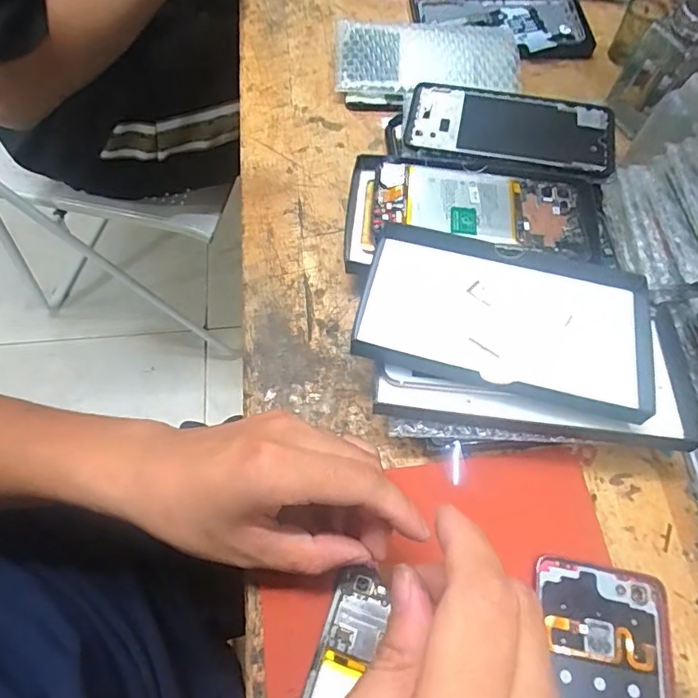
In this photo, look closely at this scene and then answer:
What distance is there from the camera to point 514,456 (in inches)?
12.80

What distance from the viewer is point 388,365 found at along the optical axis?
306mm

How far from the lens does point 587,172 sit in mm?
385

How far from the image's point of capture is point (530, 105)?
408mm

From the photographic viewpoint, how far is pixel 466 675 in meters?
0.14

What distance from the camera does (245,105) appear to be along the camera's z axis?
0.44 m

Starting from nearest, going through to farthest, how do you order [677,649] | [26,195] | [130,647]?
1. [677,649]
2. [130,647]
3. [26,195]

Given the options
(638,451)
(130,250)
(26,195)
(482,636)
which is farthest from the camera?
(130,250)

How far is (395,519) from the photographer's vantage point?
0.780ft

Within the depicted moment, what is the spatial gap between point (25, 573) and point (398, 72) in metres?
0.48

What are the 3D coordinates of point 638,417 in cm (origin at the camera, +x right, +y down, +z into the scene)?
(16.4, 3.9, 28.8)

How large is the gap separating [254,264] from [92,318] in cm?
89.4

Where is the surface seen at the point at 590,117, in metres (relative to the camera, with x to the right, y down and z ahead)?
(0.191, -0.184, 0.403)

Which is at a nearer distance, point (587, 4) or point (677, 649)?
point (677, 649)

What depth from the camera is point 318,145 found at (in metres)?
0.43

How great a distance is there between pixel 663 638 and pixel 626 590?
28 millimetres

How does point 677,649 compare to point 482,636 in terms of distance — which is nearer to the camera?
point 482,636

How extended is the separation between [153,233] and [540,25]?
907mm

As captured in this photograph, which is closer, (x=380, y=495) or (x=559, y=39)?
(x=380, y=495)

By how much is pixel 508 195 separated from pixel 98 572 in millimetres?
413

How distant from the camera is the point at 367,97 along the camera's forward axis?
1.462 ft

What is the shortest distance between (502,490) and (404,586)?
0.15 meters

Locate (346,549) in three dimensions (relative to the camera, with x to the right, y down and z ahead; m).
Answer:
(-0.001, 0.102, 0.258)
